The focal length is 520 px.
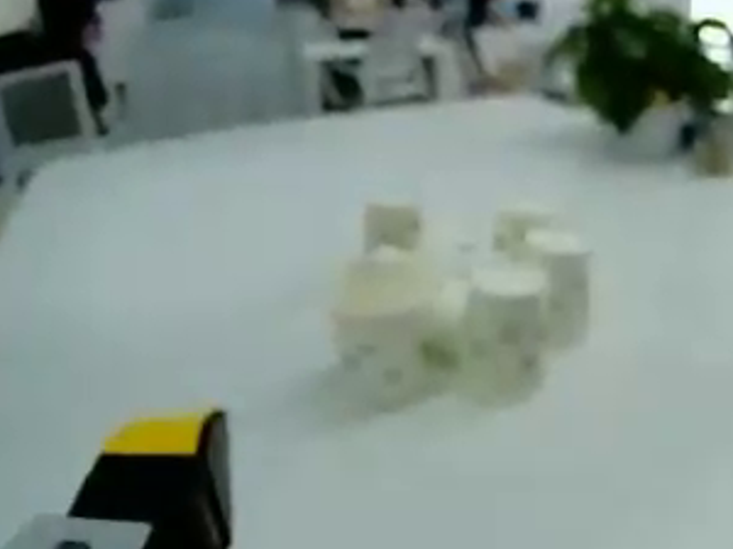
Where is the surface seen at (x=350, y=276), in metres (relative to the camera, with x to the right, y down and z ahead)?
(-0.011, 0.002, 0.346)

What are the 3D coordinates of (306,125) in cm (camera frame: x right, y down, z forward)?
(-14.3, -32.6, 113.8)

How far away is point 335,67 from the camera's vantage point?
2.843m

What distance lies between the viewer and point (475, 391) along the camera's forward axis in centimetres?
35.6

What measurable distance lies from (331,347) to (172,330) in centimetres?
15.0

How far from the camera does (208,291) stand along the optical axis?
502mm

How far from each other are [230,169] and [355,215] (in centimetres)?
31.5

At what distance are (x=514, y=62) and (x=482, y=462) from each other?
73.70 inches

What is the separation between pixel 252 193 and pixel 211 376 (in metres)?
0.407

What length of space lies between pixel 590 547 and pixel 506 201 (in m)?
0.513

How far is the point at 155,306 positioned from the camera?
1.581 ft

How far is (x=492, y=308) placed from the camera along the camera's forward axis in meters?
0.316

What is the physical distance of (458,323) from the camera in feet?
1.190

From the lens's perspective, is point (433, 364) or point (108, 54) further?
point (108, 54)

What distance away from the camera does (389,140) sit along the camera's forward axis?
0.988 m

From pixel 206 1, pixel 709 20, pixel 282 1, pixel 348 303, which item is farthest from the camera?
pixel 282 1

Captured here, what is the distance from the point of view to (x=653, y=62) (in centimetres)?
68.4

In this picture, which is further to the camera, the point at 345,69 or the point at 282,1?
the point at 282,1

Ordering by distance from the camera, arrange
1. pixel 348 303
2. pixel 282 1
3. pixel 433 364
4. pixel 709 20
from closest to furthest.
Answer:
pixel 348 303, pixel 433 364, pixel 709 20, pixel 282 1

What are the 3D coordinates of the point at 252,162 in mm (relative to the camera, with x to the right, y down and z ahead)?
(-207, -189, 896)

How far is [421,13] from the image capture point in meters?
2.840

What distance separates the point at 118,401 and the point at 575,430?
1.077 ft

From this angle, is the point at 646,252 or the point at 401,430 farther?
the point at 646,252
